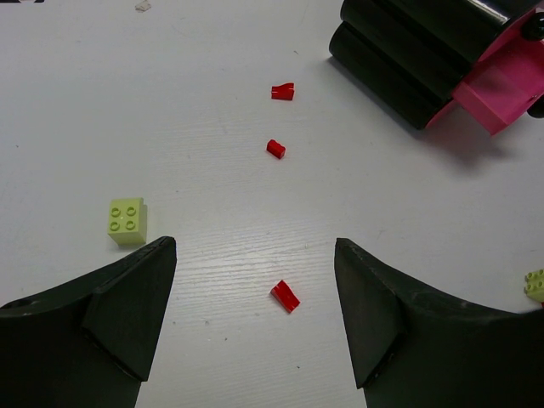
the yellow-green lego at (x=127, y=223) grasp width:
0.039 metres
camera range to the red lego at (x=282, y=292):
0.365 metres
